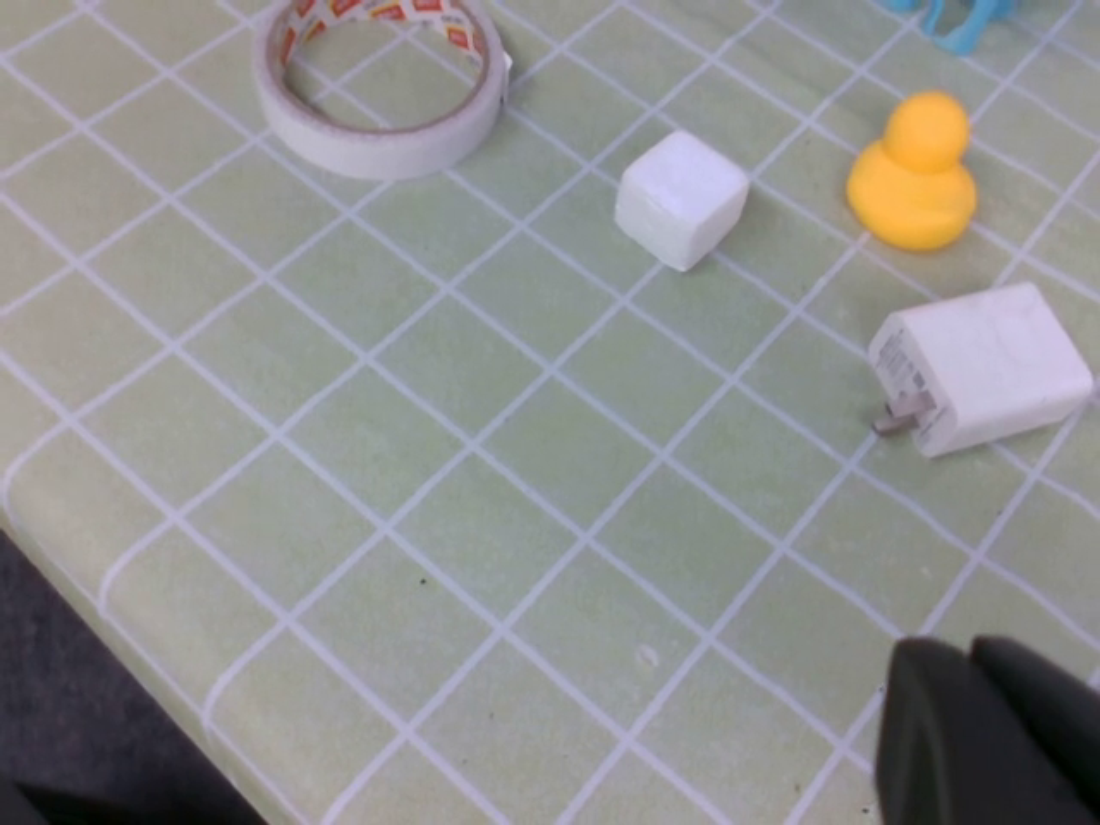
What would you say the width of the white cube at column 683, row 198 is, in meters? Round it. about 0.04 m
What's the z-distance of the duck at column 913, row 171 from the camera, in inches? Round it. about 15 in
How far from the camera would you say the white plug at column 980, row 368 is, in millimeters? about 342 mm
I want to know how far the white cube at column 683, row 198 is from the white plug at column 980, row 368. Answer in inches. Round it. about 5 in
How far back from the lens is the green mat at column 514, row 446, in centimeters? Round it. about 35 cm
